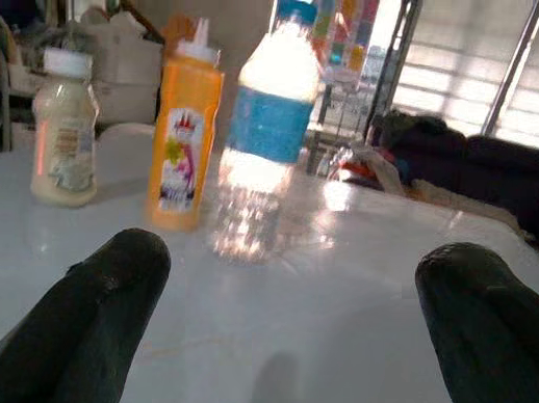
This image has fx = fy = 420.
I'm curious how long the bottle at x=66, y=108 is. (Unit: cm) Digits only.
12.8
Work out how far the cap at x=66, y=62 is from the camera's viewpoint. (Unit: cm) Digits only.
33.9
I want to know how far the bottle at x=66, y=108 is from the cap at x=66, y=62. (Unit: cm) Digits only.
3.6
